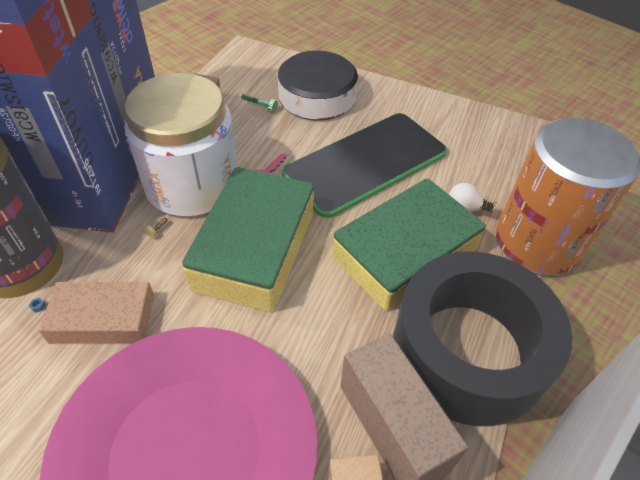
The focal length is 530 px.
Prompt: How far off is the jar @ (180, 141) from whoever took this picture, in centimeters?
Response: 40.9

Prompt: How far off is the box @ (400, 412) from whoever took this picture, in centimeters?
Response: 31.7

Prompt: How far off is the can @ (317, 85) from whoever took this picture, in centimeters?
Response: 54.6

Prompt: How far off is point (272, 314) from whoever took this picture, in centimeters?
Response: 41.5

